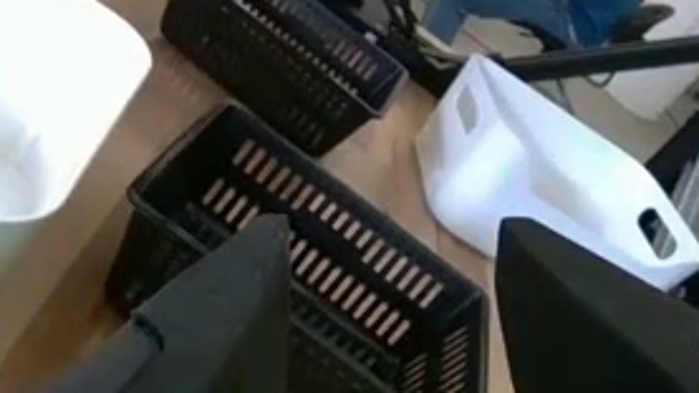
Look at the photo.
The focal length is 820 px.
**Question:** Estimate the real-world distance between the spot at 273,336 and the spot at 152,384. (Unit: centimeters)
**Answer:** 2.6 cm

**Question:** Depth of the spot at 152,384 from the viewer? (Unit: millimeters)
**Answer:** 64 mm

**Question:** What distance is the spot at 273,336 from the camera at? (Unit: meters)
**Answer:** 0.089 m

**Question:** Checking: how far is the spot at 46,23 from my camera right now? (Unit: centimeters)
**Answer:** 30.7 cm

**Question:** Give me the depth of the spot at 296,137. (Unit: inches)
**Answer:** 20.2 in

